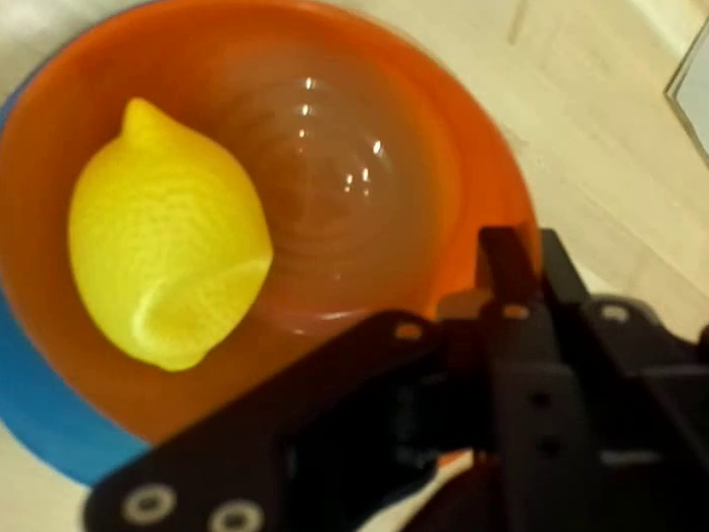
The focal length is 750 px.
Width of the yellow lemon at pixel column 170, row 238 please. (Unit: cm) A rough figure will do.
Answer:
about 5 cm
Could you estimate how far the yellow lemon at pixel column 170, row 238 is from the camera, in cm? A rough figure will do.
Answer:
about 16 cm
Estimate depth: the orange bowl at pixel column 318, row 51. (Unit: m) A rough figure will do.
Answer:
about 0.17 m
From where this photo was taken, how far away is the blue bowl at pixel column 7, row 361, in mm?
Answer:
about 164 mm
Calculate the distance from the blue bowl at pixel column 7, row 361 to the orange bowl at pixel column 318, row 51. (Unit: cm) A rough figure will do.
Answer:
about 10 cm
